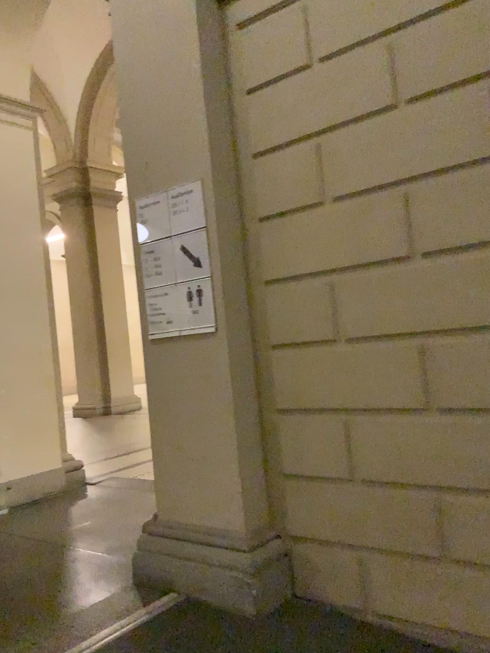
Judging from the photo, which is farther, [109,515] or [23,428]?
[23,428]

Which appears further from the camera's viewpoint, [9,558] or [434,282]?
[9,558]

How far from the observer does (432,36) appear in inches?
80.9

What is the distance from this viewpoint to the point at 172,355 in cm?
268

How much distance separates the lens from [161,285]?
106 inches

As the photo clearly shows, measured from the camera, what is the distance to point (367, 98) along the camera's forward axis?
7.26 ft

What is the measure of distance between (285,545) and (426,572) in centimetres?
61

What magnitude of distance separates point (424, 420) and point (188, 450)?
109 centimetres

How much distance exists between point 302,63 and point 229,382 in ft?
4.49

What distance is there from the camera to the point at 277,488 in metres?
2.53

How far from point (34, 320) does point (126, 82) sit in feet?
7.80

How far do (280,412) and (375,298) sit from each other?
66 centimetres

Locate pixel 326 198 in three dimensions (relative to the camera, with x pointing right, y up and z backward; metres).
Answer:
(0.33, 0.52, -2.33)

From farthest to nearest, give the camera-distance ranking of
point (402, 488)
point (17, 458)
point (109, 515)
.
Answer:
1. point (17, 458)
2. point (109, 515)
3. point (402, 488)

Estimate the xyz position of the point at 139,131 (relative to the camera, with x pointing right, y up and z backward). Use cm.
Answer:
(-51, 94, -277)

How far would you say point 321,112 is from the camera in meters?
2.33

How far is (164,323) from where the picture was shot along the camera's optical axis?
8.83 feet

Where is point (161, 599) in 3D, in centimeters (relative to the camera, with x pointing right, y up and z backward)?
(-36, -117, -248)

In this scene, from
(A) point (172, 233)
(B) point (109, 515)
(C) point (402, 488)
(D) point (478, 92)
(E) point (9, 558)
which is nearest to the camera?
(D) point (478, 92)

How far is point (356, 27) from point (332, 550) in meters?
2.09

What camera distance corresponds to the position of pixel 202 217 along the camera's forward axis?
2543 millimetres

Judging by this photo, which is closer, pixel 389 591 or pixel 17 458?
pixel 389 591

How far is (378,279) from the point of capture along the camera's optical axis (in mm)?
2214
